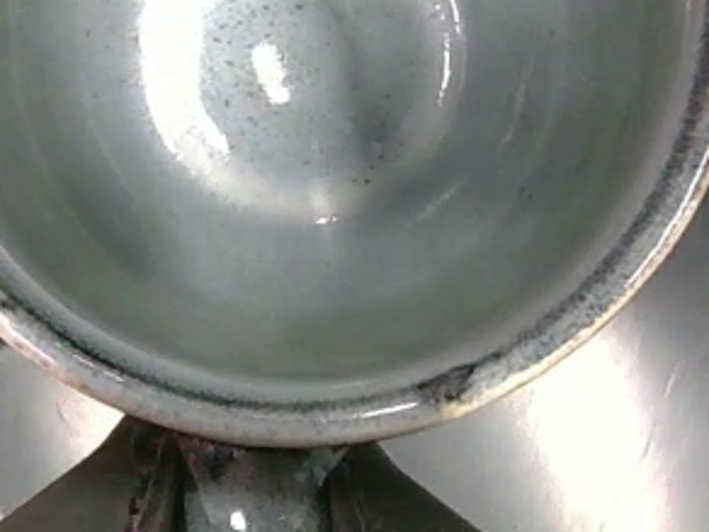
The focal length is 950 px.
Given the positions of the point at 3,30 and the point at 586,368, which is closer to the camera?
the point at 3,30

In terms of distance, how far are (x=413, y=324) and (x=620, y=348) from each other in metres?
0.163

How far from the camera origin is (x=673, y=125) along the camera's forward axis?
0.320ft

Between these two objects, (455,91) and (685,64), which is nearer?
(685,64)

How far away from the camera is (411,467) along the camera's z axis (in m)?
0.256

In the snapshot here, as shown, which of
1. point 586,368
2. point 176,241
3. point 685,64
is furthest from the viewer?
point 586,368

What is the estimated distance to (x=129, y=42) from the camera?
12.0cm

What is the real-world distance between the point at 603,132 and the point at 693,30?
0.047 ft

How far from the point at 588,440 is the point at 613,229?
0.569 feet

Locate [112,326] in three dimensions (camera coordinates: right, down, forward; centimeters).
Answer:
(-2.6, 0.6, 9.9)

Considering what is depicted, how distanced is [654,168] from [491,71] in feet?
0.105

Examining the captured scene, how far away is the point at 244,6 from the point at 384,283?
0.040 metres

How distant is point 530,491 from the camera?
0.848ft

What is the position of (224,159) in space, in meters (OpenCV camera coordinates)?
(-0.017, -0.014, 0.124)

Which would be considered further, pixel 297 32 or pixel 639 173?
pixel 297 32

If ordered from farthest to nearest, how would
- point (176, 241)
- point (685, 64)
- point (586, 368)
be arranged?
point (586, 368) → point (176, 241) → point (685, 64)

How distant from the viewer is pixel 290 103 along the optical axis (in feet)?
0.409

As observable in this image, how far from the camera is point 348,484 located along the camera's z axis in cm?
10.3

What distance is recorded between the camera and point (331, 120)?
12.5cm

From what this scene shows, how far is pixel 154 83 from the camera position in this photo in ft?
0.400

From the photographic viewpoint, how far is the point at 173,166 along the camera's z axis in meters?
0.122

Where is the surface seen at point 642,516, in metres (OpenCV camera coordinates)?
(0.077, 0.067, 0.261)

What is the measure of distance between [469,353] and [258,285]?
35 mm
